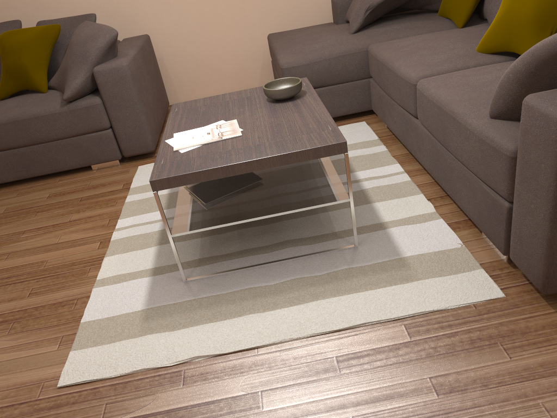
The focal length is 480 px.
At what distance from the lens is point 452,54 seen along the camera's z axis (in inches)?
112

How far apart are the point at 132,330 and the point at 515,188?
1.66 meters

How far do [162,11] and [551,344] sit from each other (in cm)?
430

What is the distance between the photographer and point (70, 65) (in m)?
3.52

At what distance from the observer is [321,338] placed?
186cm

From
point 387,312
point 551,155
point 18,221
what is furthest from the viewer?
point 18,221

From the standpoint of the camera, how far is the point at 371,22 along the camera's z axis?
3.98m

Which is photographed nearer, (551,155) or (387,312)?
(551,155)

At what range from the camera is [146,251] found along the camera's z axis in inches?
103

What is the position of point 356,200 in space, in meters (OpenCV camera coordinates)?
(0.44, -0.05, 2.70)

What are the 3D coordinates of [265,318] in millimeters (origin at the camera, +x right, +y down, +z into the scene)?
(-55, 453, 2004)

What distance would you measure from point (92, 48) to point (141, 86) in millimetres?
444

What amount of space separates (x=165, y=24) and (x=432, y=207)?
11.1 ft

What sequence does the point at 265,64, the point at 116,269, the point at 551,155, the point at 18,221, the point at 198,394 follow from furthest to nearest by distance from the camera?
the point at 265,64 → the point at 18,221 → the point at 116,269 → the point at 198,394 → the point at 551,155

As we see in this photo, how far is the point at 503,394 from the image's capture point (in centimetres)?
153

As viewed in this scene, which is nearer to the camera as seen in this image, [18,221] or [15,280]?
[15,280]

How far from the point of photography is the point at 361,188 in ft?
9.22

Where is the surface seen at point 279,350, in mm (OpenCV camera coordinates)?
(3, 541, 1848)

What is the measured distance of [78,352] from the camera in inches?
79.4

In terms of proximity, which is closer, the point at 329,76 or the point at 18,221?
the point at 18,221

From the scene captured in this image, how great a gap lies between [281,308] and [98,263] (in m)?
1.15

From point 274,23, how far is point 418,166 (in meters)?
2.58

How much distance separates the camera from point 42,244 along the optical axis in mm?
2901
